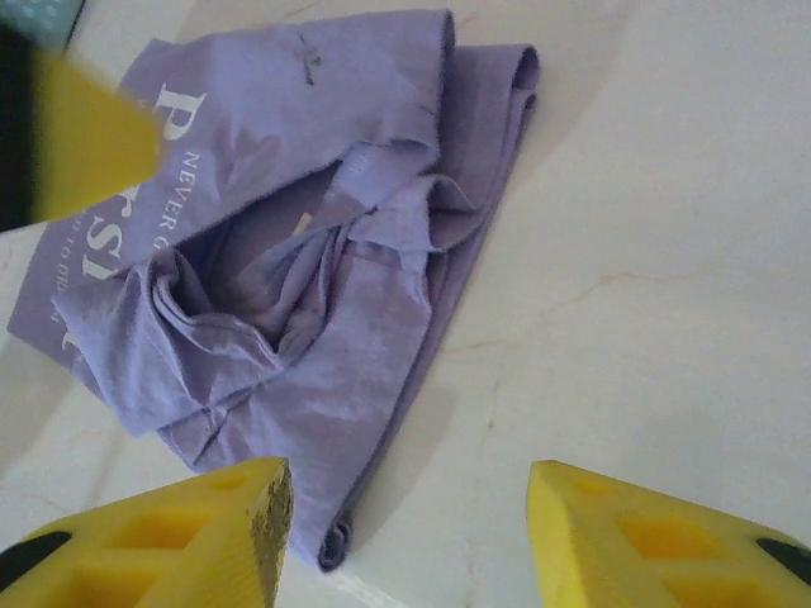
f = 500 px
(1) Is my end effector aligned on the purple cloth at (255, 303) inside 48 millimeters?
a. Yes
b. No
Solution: b.
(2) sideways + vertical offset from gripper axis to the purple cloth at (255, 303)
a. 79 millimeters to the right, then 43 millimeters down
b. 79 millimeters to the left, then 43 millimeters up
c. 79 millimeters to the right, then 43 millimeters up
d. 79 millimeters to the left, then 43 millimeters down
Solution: d.
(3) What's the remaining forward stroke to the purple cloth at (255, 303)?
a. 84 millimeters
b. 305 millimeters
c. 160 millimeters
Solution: c.
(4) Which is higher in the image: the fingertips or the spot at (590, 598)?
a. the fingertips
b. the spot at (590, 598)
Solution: a.
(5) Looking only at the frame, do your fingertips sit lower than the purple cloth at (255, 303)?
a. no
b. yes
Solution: b.
